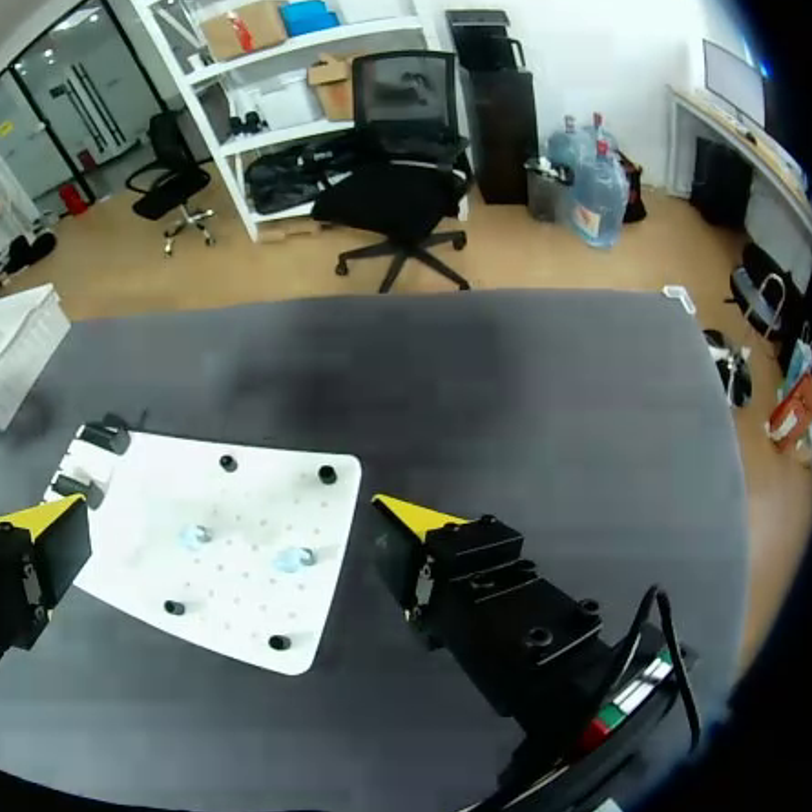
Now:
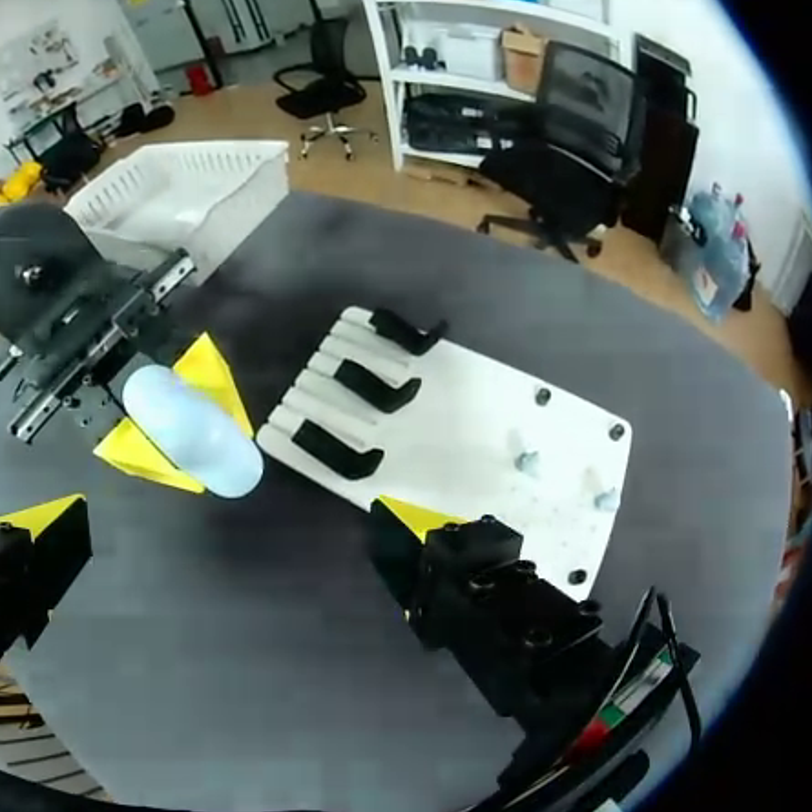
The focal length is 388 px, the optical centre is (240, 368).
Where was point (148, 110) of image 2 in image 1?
[32, 240]
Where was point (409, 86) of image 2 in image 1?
[244, 155]
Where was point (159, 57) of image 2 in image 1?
[34, 184]
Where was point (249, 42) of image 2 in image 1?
[111, 150]
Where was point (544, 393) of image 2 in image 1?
[226, 460]
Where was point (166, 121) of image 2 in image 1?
[50, 248]
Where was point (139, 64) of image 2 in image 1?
[16, 195]
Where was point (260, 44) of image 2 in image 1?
[122, 149]
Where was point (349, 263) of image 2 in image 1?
[94, 383]
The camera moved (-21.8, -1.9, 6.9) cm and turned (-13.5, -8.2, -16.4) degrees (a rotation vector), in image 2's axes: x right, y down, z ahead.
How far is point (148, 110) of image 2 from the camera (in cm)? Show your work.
Match in image 1: (32, 240)
Lens distortion: too large to triangulate
Estimated depth ≈ 361.5 cm
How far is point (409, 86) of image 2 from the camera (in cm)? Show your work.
Match in image 1: (244, 155)
Lens distortion: too large to triangulate
Estimated depth ≈ 154.9 cm
